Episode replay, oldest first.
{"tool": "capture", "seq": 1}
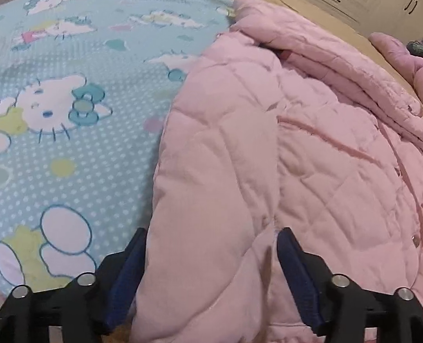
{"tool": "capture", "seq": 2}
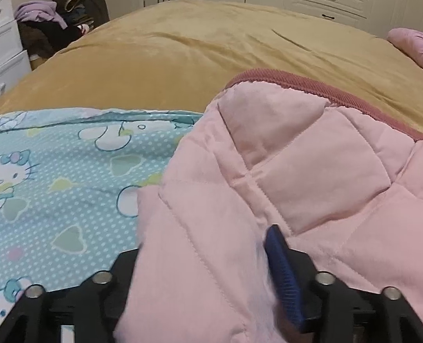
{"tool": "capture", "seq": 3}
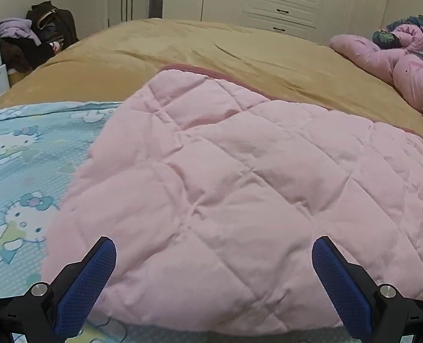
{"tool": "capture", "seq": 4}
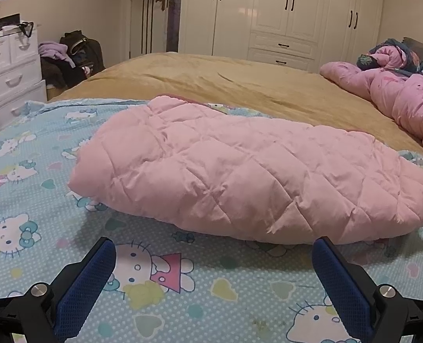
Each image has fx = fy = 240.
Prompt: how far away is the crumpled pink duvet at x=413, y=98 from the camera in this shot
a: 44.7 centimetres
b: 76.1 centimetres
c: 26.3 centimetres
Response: b

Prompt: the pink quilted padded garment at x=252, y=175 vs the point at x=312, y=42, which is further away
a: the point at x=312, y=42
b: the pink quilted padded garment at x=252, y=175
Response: a

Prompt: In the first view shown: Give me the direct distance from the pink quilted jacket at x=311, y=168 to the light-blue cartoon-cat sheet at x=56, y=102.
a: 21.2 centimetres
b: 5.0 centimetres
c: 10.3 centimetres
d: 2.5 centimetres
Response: a

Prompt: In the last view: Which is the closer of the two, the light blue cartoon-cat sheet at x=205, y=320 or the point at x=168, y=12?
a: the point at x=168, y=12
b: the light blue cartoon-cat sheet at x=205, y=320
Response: b

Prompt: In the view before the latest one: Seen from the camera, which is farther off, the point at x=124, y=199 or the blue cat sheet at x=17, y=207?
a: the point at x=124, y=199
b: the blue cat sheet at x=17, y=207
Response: b

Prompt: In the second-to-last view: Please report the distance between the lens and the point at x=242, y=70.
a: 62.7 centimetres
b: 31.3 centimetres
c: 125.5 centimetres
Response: a

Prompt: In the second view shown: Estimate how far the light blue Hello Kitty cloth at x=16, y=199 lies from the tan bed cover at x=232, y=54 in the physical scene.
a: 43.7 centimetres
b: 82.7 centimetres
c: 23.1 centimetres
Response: a

